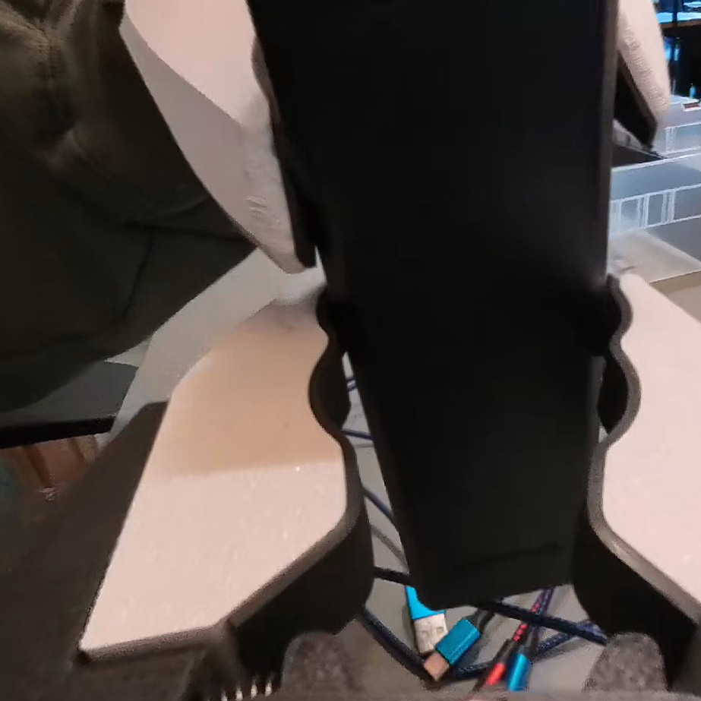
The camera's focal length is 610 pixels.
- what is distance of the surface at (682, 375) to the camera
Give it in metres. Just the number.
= 0.088
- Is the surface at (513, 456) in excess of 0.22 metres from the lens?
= no
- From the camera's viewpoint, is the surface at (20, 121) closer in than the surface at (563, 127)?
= no
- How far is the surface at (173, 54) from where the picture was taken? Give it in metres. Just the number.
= 0.106
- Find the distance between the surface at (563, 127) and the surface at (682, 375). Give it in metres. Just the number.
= 0.043
